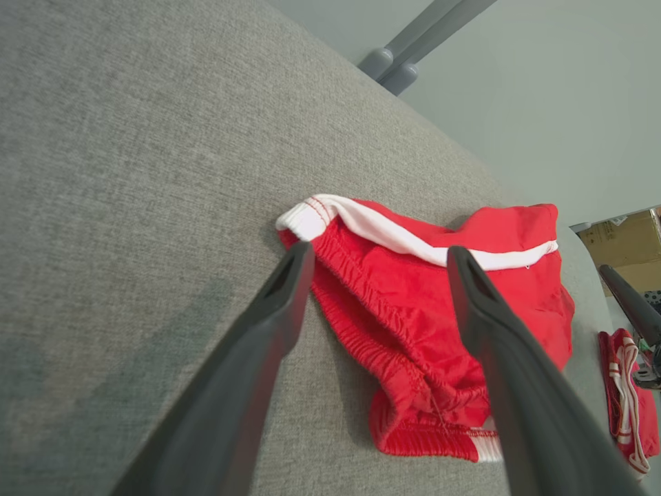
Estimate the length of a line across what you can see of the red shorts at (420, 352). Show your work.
Real size ≈ 12.9 cm
Endpoints: (416, 456), (427, 222)
Size in pixels = √((427 − 416)² + (456 − 222)²) = 234 px
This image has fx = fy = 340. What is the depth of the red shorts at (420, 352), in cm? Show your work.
Depth = focal length × real size / size in pixels = 340 × 12.9 / 234 = 18.7 cm
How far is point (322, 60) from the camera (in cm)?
21.9
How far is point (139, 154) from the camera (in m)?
0.123
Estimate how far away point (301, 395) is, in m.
0.139
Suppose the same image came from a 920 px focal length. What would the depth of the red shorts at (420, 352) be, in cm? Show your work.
Depth = focal length × real size / size in pixels = 920 × 12.9 / 234 = 50.7 cm
